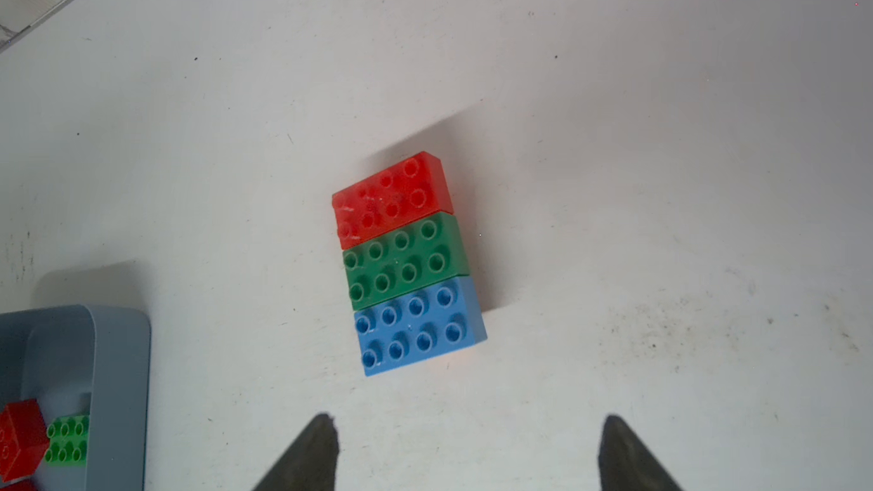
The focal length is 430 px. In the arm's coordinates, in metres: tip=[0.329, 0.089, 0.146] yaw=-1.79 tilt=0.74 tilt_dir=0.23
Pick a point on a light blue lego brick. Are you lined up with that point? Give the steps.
Light blue lego brick: at (424, 323)
Spot straight below the gripper: (558, 351)
Offset right in the picture ≈ -0.059 m
Offset up in the picture ≈ 0.013 m
Picture right, in the arm's axes = (cos(yaw), sin(yaw)) = (cos(-1.79), sin(-1.79)) = (-0.217, -0.976)
Picture up, in the arm's axes = (-sin(yaw), cos(yaw)) = (0.976, -0.217)
Move = offset right * picture right + offset up * picture up = -0.059 * (-0.217, -0.976) + 0.013 * (0.976, -0.217) = (0.025, 0.055) m
Goal = tip + move = (0.329, 0.089) + (0.025, 0.055) = (0.354, 0.144) m
Distance to move = sqrt(0.025^2 + 0.055^2) = 0.060 m
Lined up (within 0.02 m)? 0.060 >= 0.02, so no
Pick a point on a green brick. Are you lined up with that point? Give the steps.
Green brick: at (415, 255)
Spot straight below the gripper: (558, 351)
Offset right in the picture ≈ -0.065 m
Offset up in the picture ≈ 0.045 m
Picture right, in the arm's axes = (cos(yaw), sin(yaw)) = (cos(-1.79), sin(-1.79)) = (-0.217, -0.976)
Picture up, in the arm's axes = (-sin(yaw), cos(yaw)) = (0.976, -0.217)
Move = offset right * picture right + offset up * picture up = -0.065 * (-0.217, -0.976) + 0.045 * (0.976, -0.217) = (0.058, 0.054) m
Goal = tip + move = (0.329, 0.089) + (0.058, 0.054) = (0.387, 0.143) m
Distance to move = sqrt(0.058^2 + 0.054^2) = 0.079 m
Lined up (within 0.02 m)? 0.079 >= 0.02, so no
